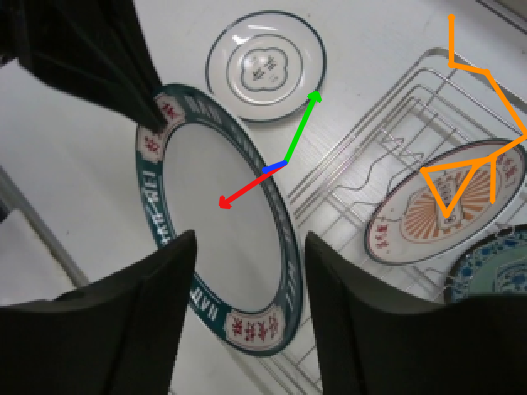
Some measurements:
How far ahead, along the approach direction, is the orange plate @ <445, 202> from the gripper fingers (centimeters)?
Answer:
13.4 centimetres
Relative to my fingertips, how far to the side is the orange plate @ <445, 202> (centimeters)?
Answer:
right by 19.7 centimetres
